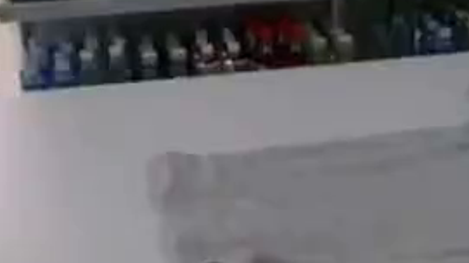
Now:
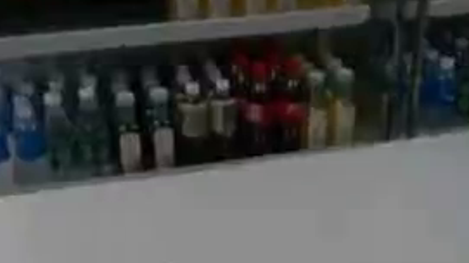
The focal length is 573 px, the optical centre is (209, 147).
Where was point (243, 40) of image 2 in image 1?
[253, 8]
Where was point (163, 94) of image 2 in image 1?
[182, 54]
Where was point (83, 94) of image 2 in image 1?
[113, 52]
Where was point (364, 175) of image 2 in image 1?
[284, 86]
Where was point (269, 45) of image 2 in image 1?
[281, 14]
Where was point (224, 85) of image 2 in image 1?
[235, 47]
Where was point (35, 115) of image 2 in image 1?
[72, 68]
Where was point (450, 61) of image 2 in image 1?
[448, 30]
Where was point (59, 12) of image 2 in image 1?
out of view
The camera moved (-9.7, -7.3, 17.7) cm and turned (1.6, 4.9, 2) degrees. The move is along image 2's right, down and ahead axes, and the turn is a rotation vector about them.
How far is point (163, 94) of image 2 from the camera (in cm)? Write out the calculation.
Same point in image 1: (182, 54)
Lens distortion: small
Without the rotation = (182, 54) rotated by (-1.6, -4.9, -2) degrees = (130, 72)
Shift in x = 130 - 163 = -33 px
Pixels from centre = 130 - 209 = -79 px
Depth = (focal length * move right - pixels from centre * move ahead) / shift = (573 * (-9.7) - (-79) * 17.7) / (-33) = (-5558.1 - (-1398.3)) / (-33) = -4159.8 / (-33) = 126.1 cm
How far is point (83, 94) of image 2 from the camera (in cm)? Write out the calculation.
Same point in image 1: (113, 52)
Lens distortion: small
Without the rotation = (113, 52) rotated by (-1.6, -4.9, -2) degrees = (59, 71)
Shift in x = 59 - 83 = -24 px
Pixels from centre = 59 - 209 = -150 px
Depth = (focal length * move right - pixels from centre * move ahead) / shift = (573 * (-9.7) - (-150) * 17.7) / (-24) = (-5558.1 - (-2655)) / (-24) = -2903.1 / (-24) = 121.0 cm
